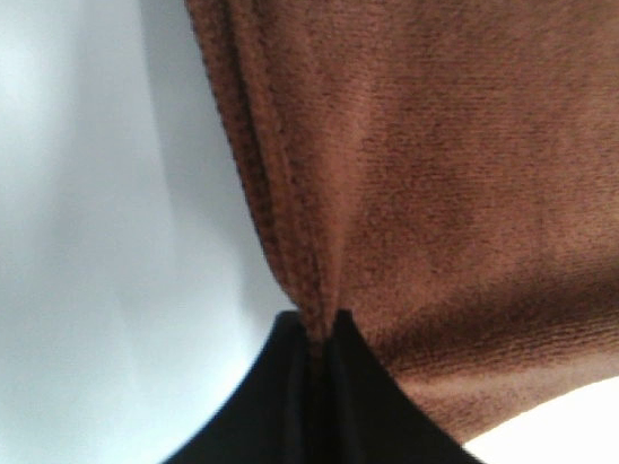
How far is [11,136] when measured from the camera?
0.115 metres

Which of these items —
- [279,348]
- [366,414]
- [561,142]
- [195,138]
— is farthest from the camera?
[561,142]

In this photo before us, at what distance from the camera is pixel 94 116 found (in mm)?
118

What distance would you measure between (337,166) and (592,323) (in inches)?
3.75

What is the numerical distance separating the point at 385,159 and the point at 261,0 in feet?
0.159

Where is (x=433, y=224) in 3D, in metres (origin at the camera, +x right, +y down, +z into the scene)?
(0.033, -0.002, 0.148)

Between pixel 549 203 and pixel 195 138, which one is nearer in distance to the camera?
pixel 195 138

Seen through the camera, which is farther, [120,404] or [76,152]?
[120,404]

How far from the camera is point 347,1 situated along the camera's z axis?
5.04 inches

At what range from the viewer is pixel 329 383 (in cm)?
9.4

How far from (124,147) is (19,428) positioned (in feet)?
0.234

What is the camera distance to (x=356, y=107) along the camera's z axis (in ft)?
0.437

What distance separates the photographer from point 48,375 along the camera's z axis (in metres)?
0.133

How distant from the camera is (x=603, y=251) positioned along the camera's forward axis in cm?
17.0

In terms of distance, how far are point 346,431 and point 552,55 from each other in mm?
122

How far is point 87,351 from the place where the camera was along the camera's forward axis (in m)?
0.134

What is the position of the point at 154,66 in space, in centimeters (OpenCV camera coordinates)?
(-3.3, -3.6, 11.9)
